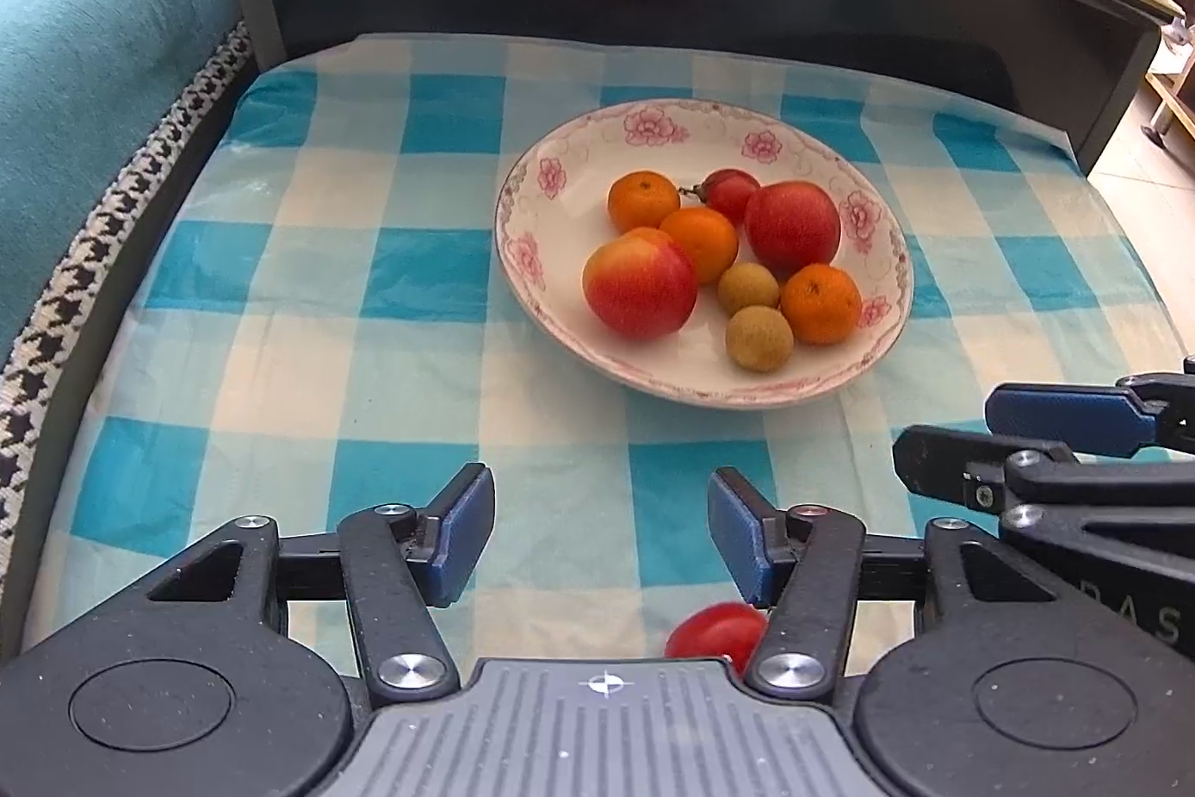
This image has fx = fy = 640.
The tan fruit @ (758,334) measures 1.1 inches across.
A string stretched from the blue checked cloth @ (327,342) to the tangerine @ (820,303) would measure 8.1 inches.
